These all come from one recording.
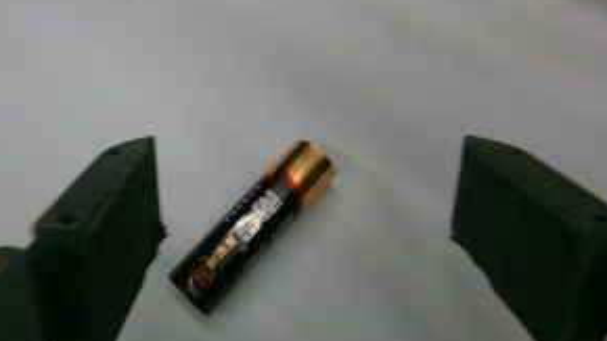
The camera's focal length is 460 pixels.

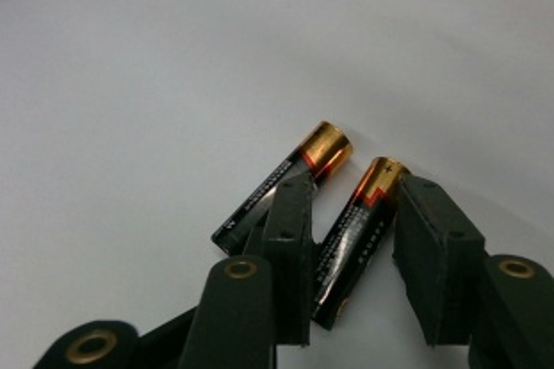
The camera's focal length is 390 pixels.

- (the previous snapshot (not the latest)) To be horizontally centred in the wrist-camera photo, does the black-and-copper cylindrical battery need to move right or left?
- right
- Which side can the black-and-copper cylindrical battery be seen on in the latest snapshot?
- right
